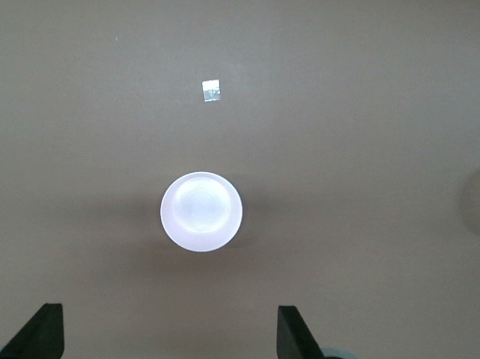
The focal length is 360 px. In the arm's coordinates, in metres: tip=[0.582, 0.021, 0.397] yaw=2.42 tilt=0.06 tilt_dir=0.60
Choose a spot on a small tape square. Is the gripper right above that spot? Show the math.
Small tape square: pixel (210, 91)
Going straight down, the gripper lands at: (192, 177)
Offset right in the picture ≈ 0.032 m
Offset up in the picture ≈ 0.129 m
Picture right, in the arm's axes = (cos(yaw), sin(yaw)) = (cos(2.42), sin(2.42)) = (-0.751, 0.661)
Picture up, in the arm's axes = (-sin(yaw), cos(yaw)) = (-0.661, -0.751)
Move = offset right · picture right + offset up · picture up = 0.032 · (-0.751, 0.661) + 0.129 · (-0.661, -0.751) = (-0.109, -0.076) m
New position = tip + move = (0.582, 0.021) + (-0.109, -0.076) = (0.473, -0.055) m
Length of the move = √((-0.109)² + (-0.076)²) = 0.133 m
Lined up (within 0.02 m)? 0.133 ≥ 0.02, so no
